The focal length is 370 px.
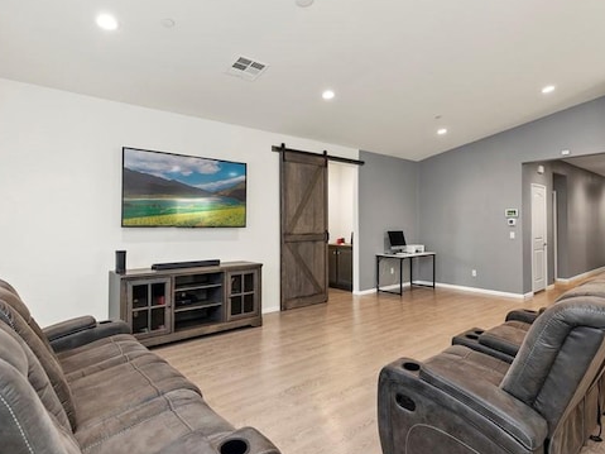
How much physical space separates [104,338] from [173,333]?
1589mm

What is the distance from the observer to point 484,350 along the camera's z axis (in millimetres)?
2257

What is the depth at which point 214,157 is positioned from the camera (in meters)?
5.04

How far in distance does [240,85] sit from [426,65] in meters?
2.11

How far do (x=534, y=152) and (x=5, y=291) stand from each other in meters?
7.01

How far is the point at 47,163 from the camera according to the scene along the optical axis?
156 inches

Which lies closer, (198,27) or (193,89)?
(198,27)

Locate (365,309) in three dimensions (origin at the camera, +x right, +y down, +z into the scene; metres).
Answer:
(1.01, 1.29, 5.64)

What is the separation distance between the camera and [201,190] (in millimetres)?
4805

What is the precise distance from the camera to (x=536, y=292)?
6.73 meters

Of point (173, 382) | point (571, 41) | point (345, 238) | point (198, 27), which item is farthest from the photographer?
point (345, 238)

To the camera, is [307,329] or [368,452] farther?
[307,329]

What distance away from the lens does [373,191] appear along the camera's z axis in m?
7.02

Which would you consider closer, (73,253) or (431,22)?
(431,22)

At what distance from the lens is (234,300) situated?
4.64 metres

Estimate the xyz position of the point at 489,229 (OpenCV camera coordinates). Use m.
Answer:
(3.58, 0.05, 6.69)

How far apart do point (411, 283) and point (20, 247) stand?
6.38 metres

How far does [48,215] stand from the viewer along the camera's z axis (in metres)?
3.95

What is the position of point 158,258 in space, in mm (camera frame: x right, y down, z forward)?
(-1725, 385, 4597)

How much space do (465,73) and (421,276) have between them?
182 inches

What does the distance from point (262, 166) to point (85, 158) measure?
2206 mm

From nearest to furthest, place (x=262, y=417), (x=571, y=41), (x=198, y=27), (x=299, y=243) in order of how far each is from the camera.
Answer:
(x=262, y=417) < (x=198, y=27) < (x=571, y=41) < (x=299, y=243)

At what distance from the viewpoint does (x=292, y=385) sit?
3.06 meters
